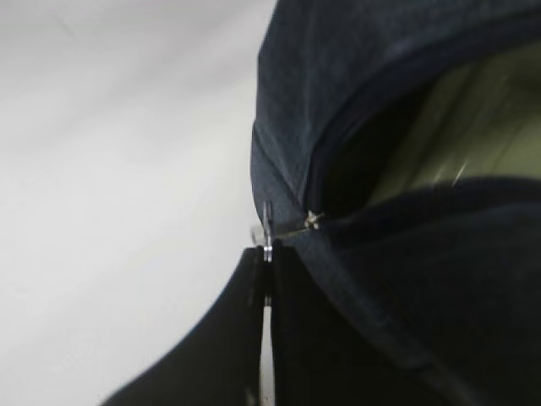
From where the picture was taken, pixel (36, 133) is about 290 mm away.
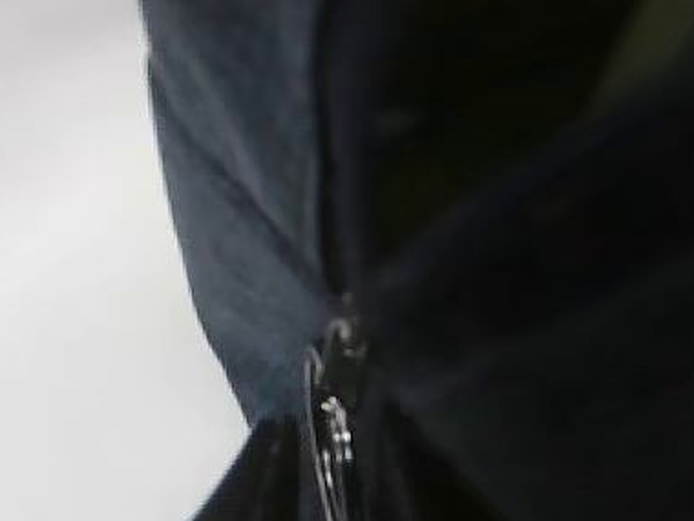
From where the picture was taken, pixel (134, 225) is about 222 mm away.
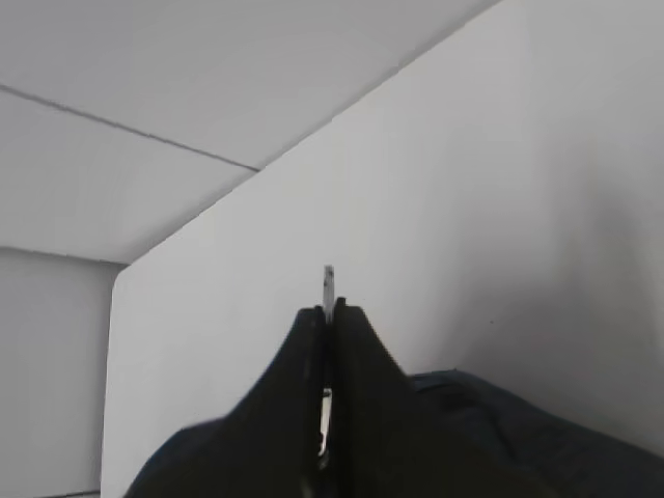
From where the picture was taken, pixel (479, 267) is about 290 mm away.
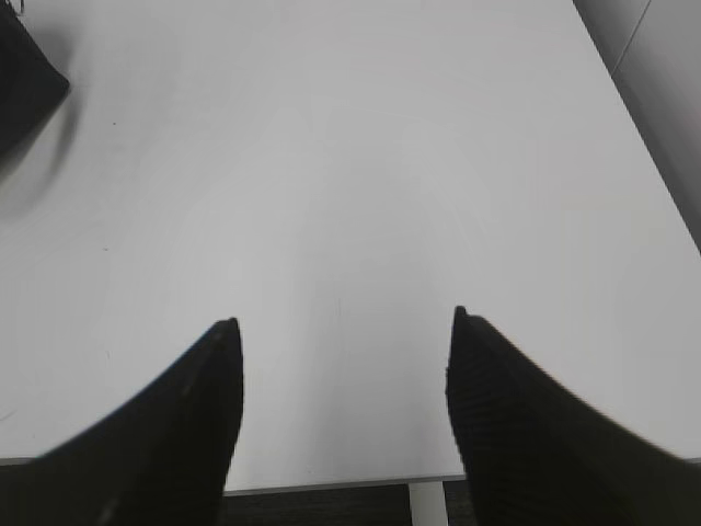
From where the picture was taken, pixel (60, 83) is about 465 mm away.
